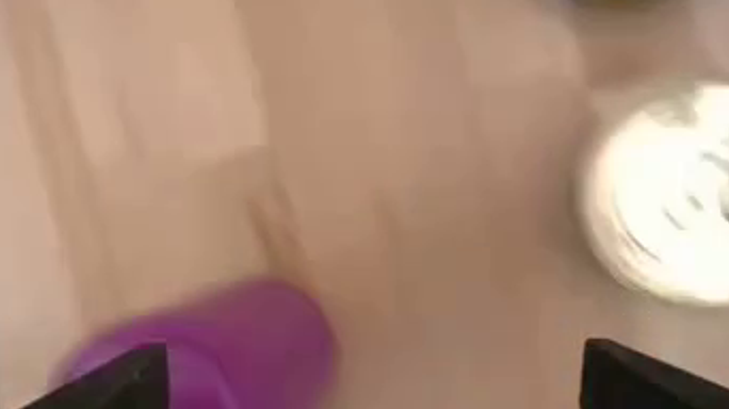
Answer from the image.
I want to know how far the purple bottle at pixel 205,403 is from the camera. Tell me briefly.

Depth: 185 millimeters.

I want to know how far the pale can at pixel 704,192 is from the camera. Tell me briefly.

Depth: 261 millimeters.

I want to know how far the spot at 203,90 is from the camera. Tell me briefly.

Depth: 330 millimeters.

